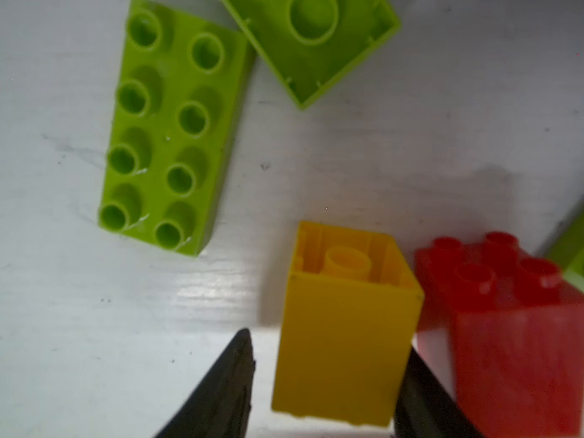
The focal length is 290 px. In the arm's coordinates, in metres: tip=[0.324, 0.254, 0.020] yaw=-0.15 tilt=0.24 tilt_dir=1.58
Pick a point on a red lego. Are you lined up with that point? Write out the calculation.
Red lego: at (510, 316)
Spot straight below the gripper: (312, 344)
Gap right in the picture ≈ 0.046 m
Gap up in the picture ≈ 0.027 m
Picture right, in the arm's axes = (cos(yaw), sin(yaw)) = (cos(-0.15), sin(-0.15)) = (0.989, -0.149)
Picture up, in the arm's axes = (-sin(yaw), cos(yaw)) = (0.149, 0.989)
Move = gap right × picture right + gap up × picture up = 0.046 × (0.989, -0.149) + 0.027 × (0.149, 0.989) = (0.050, 0.020) m
Target = tip + move = (0.324, 0.254) + (0.050, 0.020) = (0.374, 0.274) m
Length of the move = √(0.050² + 0.020²) = 0.054 m
Lined up (within 0.02 m)? 0.054 ≥ 0.02, so no
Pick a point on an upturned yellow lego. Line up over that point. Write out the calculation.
Upturned yellow lego: at (343, 326)
Spot straight below the gripper: (312, 344)
Gap right in the picture ≈ 0.007 m
Gap up in the picture ≈ 0.024 m
Picture right, in the arm's axes = (cos(yaw), sin(yaw)) = (cos(-0.15), sin(-0.15)) = (0.989, -0.149)
Picture up, in the arm's axes = (-sin(yaw), cos(yaw)) = (0.149, 0.989)
Move = gap right × picture right + gap up × picture up = 0.007 × (0.989, -0.149) + 0.024 × (0.149, 0.989) = (0.010, 0.023) m
Target = tip + move = (0.324, 0.254) + (0.010, 0.023) = (0.334, 0.277) m
Length of the move = √(0.010² + 0.023²) = 0.025 m
Already lined up (within 0.02 m)? 0.025 ≥ 0.02, so no
